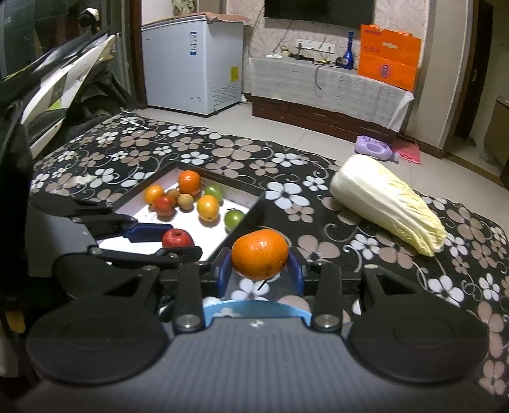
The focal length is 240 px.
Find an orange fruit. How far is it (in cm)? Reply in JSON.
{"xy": [260, 253], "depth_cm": 12.8}
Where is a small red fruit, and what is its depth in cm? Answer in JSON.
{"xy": [163, 205], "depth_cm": 31.7}
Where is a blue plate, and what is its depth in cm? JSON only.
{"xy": [250, 308], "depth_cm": 20.6}
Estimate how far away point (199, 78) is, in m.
1.717
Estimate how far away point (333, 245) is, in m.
0.310
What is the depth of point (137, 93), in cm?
208.1
